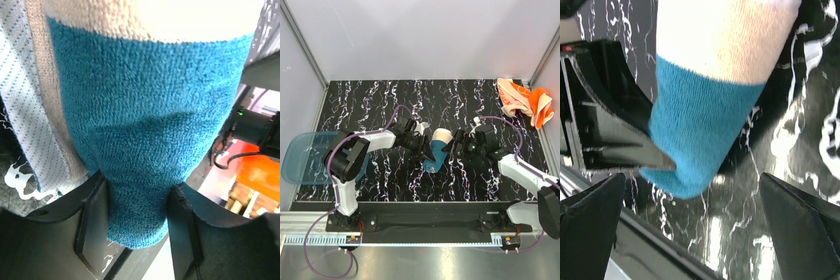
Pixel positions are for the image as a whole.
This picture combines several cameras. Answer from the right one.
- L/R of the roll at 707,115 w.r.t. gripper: right
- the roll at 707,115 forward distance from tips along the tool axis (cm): 4.4
